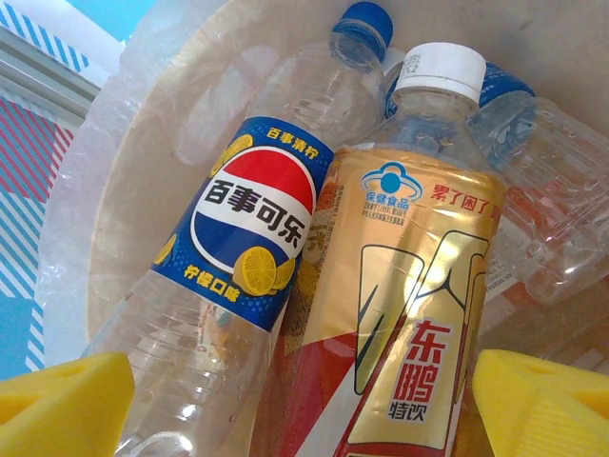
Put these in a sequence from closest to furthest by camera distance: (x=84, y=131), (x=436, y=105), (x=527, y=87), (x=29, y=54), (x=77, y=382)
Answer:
(x=77, y=382), (x=436, y=105), (x=527, y=87), (x=84, y=131), (x=29, y=54)

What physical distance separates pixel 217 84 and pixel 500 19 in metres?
0.15

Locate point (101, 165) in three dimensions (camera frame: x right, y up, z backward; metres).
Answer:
(-0.104, 0.034, -0.195)

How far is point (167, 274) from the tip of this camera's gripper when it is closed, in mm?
69

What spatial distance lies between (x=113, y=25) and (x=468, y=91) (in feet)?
1.04

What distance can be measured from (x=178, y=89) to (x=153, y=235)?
8.4 cm

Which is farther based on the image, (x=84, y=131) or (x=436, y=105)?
(x=84, y=131)

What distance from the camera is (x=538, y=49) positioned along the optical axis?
0.574 ft

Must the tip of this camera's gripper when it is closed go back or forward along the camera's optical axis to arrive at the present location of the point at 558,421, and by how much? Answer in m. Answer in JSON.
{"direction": "back", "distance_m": 0.029}

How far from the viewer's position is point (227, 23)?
7.93 inches

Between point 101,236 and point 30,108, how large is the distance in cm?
24.9

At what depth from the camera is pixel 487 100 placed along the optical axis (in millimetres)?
157

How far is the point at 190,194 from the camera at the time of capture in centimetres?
23.7

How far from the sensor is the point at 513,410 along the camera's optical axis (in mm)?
77

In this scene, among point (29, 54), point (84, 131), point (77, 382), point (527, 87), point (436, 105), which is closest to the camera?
point (77, 382)

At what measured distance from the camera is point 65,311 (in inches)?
6.85

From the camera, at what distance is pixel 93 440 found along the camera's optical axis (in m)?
0.08

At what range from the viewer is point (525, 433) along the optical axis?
0.07m

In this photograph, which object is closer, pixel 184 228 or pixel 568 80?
pixel 184 228

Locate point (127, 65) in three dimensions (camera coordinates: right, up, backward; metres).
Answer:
(-0.094, 0.090, -0.203)

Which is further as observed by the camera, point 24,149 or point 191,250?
point 24,149

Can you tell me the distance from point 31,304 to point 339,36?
0.30m

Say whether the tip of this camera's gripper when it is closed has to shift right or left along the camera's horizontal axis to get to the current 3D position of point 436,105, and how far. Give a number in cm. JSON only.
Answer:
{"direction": "right", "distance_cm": 4.9}

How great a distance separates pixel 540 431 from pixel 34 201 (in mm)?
382

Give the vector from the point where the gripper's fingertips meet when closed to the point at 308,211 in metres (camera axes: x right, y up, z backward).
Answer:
(0.003, 0.042, -0.051)

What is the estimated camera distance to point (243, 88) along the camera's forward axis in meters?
0.23

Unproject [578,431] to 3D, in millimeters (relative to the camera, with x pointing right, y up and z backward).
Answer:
(45, -33, -60)
